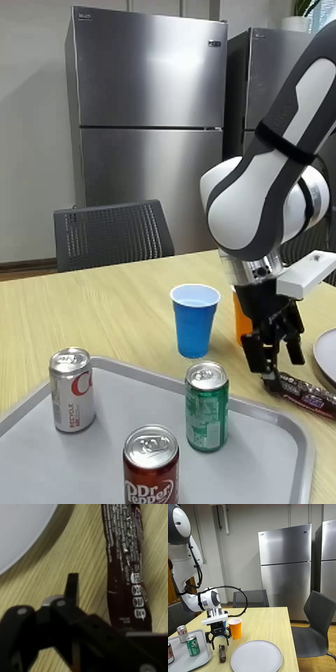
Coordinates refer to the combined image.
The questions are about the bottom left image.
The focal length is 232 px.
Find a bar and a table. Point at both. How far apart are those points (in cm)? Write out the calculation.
Bar: pixel (125, 549), depth ≈ 16.9 cm
Table: pixel (167, 525), depth ≈ 19.9 cm
Gap in the image plane ≈ 4.6 cm
Depth gap = 19.9 − 16.9 = 3.0 cm
Total distance = √(gap in the image plane² + depth gap²) = √(4.6² + 3.0²) = 5.5 cm
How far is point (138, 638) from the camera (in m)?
0.096
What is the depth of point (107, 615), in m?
0.195
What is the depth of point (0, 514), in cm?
20.0
